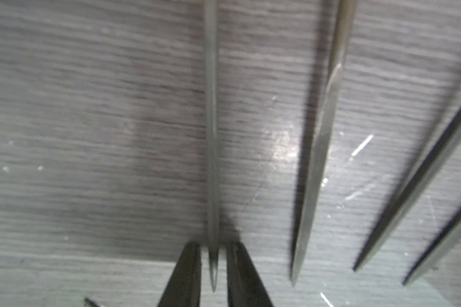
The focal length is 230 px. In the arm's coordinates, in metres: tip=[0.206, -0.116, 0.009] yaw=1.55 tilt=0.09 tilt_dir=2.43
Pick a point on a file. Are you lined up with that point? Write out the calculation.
File: at (210, 106)
Spot straight below the gripper: (210, 257)
Error right in the image ~ 0.000 m
Error up in the image ~ 0.062 m
Image right, in the arm's axes = (cos(yaw), sin(yaw)) = (cos(1.55), sin(1.55)) = (0.021, 1.000)
Image up, in the arm's axes = (-sin(yaw), cos(yaw)) = (-1.000, 0.021)
Move = error right * image right + error up * image up = 0.000 * (0.021, 1.000) + 0.062 * (-1.000, 0.021) = (-0.062, 0.001) m
Target = tip + move = (0.206, -0.116) + (-0.062, 0.001) = (0.144, -0.115) m
Length of the move = sqrt((-0.062)**2 + 0.001**2) = 0.062 m
Lined up (within 0.02 m)? 0.062 >= 0.02, so no
